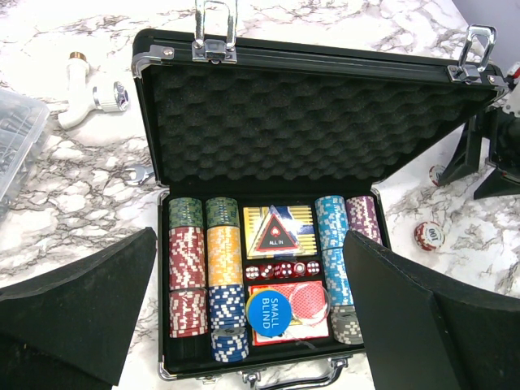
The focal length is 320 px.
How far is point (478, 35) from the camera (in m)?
0.238
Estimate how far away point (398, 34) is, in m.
0.615
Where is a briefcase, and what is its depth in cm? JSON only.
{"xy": [258, 123], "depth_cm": 29.3}
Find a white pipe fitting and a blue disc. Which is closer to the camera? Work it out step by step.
White pipe fitting: pixel (110, 99), depth ~ 40.9 cm
Blue disc: pixel (270, 313), depth ~ 35.7 cm
Depths: 35.7 < 40.9
Closer to the camera: blue disc
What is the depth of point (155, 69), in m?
0.213
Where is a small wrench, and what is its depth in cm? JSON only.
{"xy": [143, 172], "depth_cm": 41.7}
